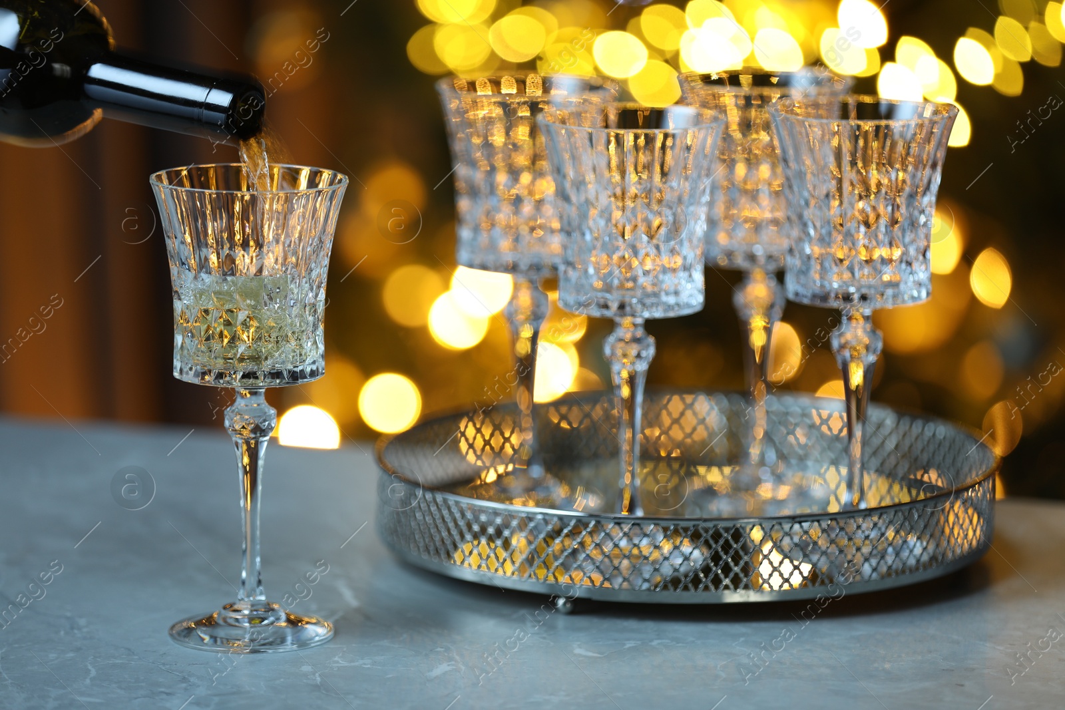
Prompt: Find the real distance, not the image one, between the wine glass stem at <249, 462> and the tray rim at <681, 520>. [centimeters] Roughly is fine. Use a full sentence.
Response: Between the wine glass stem at <249, 462> and the tray rim at <681, 520>, the distance is 19 centimetres.

Prompt: What's the camera's distance to the wine glass foot at <251, 629>, in centimeters? Roughly is fine. Use a full sentence.
Response: In this image, the depth of the wine glass foot at <251, 629> is roughly 92 centimetres.

Prompt: What's the z-distance of the crystal wine glass at <248, 343> from the camera, in centimeters? Roughly is fine. Use a full sentence.
Response: Seen from the camera, the crystal wine glass at <248, 343> lies at a depth of 89 centimetres.

Prompt: What's the camera's distance to the wine glass stem at <249, 462>, in centimeters? Roughly is fine. Use a full sentence.
Response: The z-distance from the camera to the wine glass stem at <249, 462> is 91 centimetres.

Prompt: What is the depth value of the tray rim at <681, 520>, in centimeters? Roughly is fine. Answer in a sentence.
Response: The distance between the camera and the tray rim at <681, 520> comes out to 94 centimetres.

Prompt: Who's closer to the camera, the spot at pixel <286, 314> or the spot at pixel <470, 151>? Use a full sentence.
Response: In the depth comparison of the spot at pixel <286, 314> and the spot at pixel <470, 151>, the closer one is the spot at pixel <286, 314>.

Prompt: Estimate the distance between the camera and the spot at pixel <65, 590>. [centimeters] Roughly is fine. Use a full sentence.
Response: Along the camera's viewing axis, the spot at pixel <65, 590> is 98 centimetres out.

